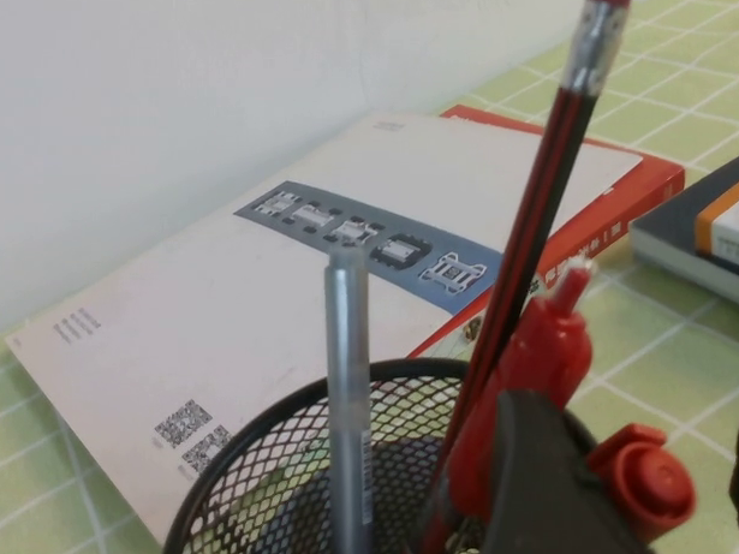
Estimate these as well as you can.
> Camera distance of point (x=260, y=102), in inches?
~19.2 inches
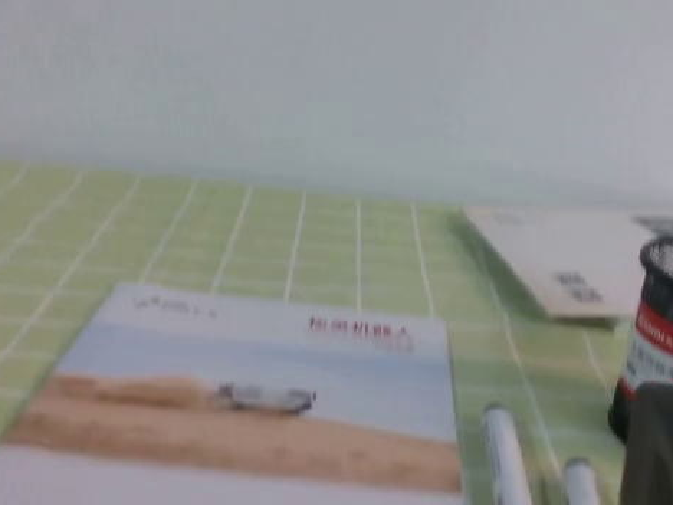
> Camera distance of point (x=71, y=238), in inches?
~25.1 inches
